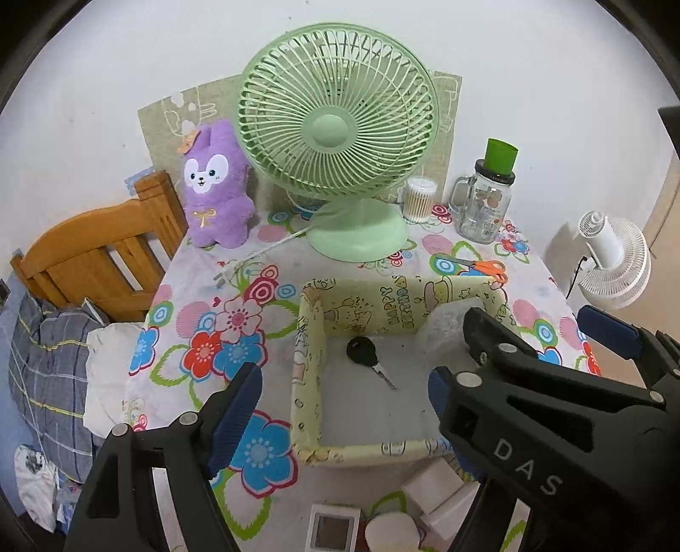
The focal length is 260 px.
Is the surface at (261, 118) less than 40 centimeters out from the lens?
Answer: yes
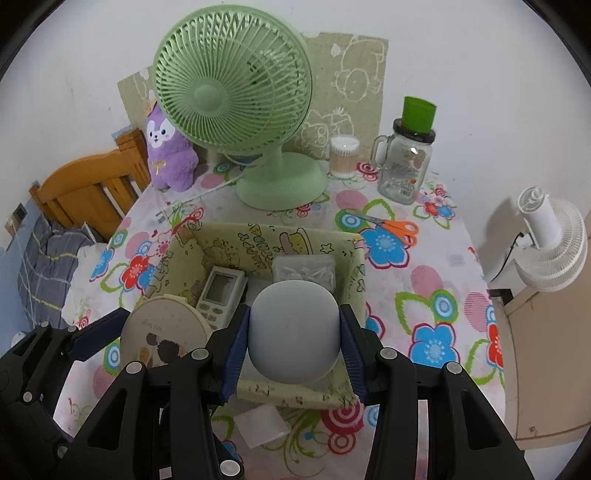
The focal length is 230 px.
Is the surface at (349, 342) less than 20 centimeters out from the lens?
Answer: yes
